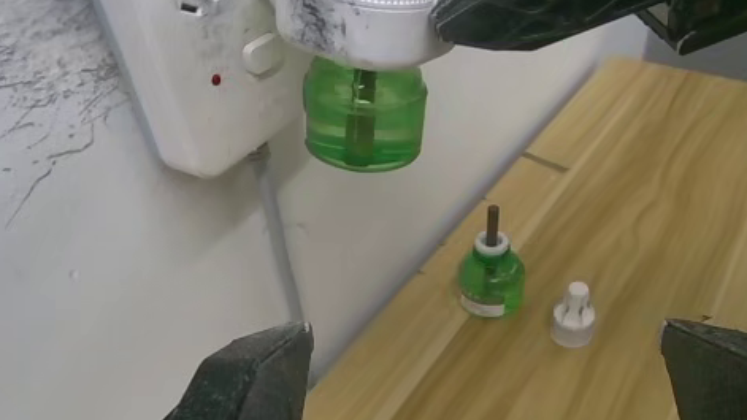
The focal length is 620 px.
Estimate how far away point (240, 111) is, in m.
0.228
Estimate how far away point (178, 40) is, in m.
0.199
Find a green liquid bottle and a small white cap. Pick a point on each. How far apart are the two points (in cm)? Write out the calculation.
Green liquid bottle: pixel (490, 274), depth ≈ 38.8 cm
Small white cap: pixel (574, 311), depth ≈ 38.5 cm
Offset across the image ≈ 5.6 cm
Depth offset = 38.8 - 38.5 = 0.3 cm
Total distance = √(offset across the image² + depth offset²) = √(5.6² + 0.3²) = 5.6 cm
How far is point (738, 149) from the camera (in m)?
0.534
